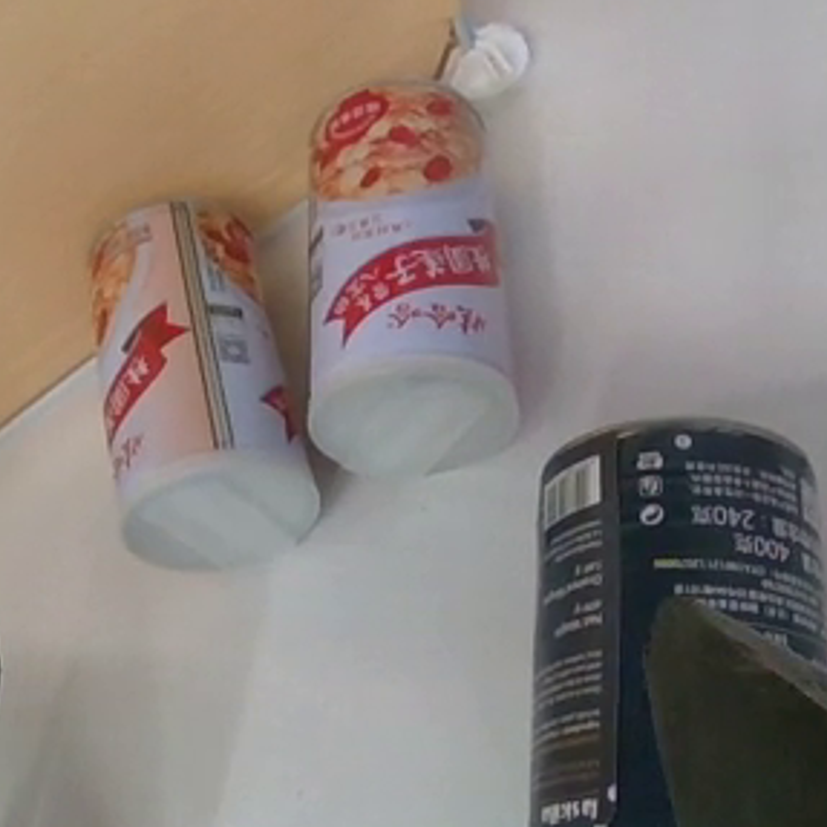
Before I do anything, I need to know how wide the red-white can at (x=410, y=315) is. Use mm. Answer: Approximately 60 millimeters.
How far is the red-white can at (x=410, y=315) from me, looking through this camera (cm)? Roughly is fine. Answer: Roughly 34 centimeters.
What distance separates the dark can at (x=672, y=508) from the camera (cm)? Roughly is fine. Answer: Somewhere near 27 centimeters.
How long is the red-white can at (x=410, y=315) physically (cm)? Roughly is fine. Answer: Around 13 centimeters, longest side.
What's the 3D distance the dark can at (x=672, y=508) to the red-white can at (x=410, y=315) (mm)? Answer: Close to 106 millimeters.
